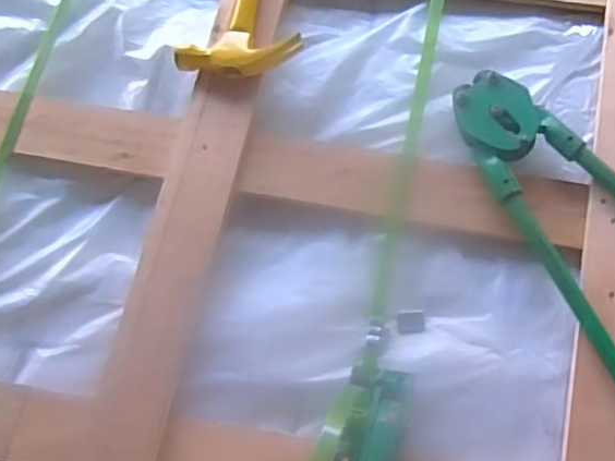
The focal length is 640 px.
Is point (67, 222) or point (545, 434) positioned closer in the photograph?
point (545, 434)

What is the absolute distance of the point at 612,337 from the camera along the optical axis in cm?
63.7

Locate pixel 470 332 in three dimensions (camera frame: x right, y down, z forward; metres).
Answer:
(0.180, 0.113, 0.689)

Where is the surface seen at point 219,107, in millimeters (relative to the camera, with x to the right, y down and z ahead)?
(-103, -148, 798)

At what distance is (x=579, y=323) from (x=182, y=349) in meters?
0.423

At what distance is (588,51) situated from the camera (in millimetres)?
785

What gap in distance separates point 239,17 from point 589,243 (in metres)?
0.492

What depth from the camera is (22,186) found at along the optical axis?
0.822 metres

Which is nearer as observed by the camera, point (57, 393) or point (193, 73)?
point (57, 393)

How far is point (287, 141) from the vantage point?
79.3cm

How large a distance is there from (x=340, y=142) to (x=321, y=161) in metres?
0.036

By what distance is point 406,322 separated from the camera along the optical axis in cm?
70.2

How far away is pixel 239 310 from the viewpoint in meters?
0.720

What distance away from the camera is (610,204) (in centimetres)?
68.0

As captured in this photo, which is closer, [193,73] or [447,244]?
[447,244]

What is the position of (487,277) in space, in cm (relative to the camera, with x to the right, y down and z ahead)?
(20.6, 5.3, 71.1)

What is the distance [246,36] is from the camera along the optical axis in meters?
0.777

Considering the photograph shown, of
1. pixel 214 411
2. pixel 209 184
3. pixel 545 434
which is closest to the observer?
pixel 545 434

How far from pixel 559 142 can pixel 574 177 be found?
0.190 ft

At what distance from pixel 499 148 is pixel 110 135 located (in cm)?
46.5

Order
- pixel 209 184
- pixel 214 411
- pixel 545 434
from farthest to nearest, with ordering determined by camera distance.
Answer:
pixel 209 184, pixel 214 411, pixel 545 434

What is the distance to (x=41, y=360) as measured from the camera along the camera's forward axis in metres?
0.760

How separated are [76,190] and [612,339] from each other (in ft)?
2.102
